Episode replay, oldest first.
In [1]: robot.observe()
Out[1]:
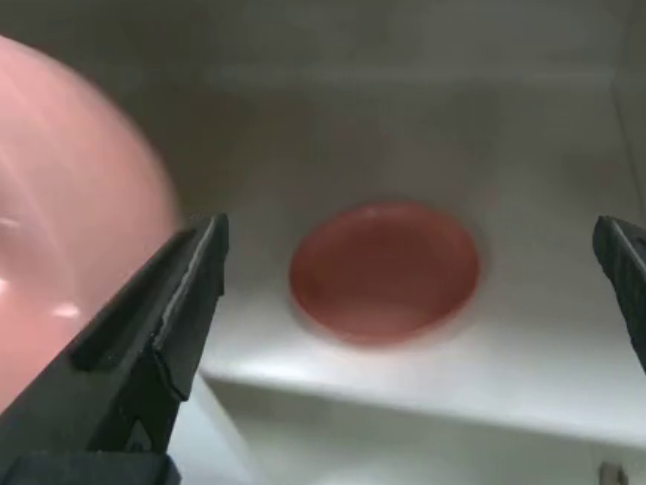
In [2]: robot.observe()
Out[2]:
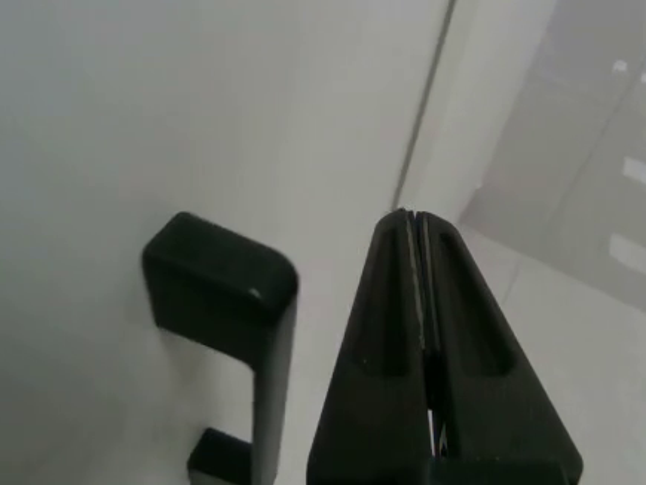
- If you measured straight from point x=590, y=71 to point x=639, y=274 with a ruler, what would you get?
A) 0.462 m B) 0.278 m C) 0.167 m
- A
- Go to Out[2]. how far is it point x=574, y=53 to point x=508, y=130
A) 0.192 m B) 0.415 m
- A
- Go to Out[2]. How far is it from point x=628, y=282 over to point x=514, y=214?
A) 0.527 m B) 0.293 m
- B
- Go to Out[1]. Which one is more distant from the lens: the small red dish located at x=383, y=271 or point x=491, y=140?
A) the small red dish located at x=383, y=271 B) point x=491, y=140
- B
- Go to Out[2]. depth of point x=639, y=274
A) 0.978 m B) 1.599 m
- A
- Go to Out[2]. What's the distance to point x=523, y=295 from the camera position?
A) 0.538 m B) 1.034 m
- B
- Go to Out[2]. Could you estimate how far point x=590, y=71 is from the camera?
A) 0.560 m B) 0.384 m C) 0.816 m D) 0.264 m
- C
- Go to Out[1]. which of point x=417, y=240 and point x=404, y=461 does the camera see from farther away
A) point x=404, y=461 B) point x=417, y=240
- A
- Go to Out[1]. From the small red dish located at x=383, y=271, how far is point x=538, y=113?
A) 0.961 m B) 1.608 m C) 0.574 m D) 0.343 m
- D
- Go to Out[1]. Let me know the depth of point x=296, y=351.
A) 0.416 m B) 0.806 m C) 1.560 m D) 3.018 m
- A
